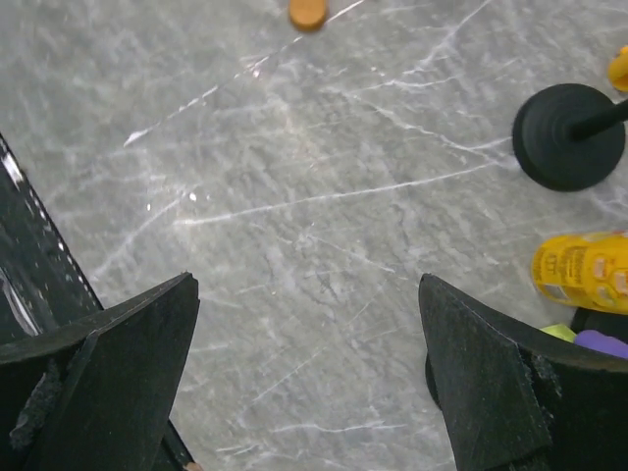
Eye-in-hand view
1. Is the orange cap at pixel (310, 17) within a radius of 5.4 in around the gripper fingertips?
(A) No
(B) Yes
(A)
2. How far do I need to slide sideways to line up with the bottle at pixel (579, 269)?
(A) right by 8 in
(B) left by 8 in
(A)
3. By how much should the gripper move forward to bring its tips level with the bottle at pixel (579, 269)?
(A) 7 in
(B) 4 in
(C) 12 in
(B)
